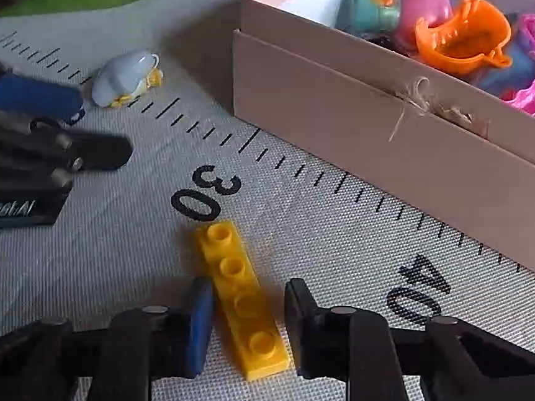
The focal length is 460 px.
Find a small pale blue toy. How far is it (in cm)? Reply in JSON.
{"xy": [123, 79], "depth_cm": 23.5}
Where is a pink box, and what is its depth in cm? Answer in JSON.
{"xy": [427, 145], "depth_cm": 17.7}
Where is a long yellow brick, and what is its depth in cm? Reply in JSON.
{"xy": [241, 307], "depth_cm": 15.6}
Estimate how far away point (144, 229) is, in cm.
19.1
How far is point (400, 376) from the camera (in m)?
0.068
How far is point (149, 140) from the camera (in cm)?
22.8
